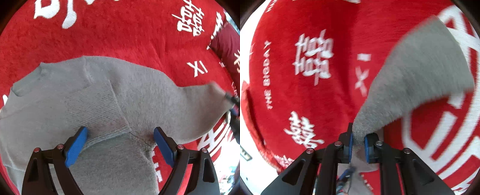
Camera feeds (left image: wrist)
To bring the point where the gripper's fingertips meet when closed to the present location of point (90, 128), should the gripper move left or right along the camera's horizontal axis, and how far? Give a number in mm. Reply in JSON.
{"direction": "left", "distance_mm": 42}

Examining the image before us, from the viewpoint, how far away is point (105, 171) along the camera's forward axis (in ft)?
0.324

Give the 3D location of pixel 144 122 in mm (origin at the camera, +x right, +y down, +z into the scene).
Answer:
(36, 30, 133)

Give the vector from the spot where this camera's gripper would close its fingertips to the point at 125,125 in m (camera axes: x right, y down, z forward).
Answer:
(0.007, -0.003, -0.007)

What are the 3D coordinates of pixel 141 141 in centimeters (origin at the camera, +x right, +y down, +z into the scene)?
(2.9, 5.6, 11.8)

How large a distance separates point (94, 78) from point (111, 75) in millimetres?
31

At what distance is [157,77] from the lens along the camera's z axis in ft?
0.523

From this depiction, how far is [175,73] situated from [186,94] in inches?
2.14

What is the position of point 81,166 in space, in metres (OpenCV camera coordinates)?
(-0.055, 0.091, 0.098)

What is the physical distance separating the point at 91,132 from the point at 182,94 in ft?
0.589

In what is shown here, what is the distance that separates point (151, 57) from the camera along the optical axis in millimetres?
179

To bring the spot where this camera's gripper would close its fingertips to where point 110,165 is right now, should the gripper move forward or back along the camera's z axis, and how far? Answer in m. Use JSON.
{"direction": "back", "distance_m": 0.029}

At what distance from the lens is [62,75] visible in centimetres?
15.4

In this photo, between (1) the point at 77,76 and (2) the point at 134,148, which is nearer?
(2) the point at 134,148

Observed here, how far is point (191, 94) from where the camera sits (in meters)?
0.161

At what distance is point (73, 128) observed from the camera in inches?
4.73

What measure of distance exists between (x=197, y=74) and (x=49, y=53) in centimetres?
38.7

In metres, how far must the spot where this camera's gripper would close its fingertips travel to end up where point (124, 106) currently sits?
0.029

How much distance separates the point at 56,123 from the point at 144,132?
0.137m

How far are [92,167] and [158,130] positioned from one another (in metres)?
0.102

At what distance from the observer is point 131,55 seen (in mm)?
180

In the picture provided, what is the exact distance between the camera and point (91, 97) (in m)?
0.140

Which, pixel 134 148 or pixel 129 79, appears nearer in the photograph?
pixel 134 148

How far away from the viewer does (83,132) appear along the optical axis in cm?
9.7
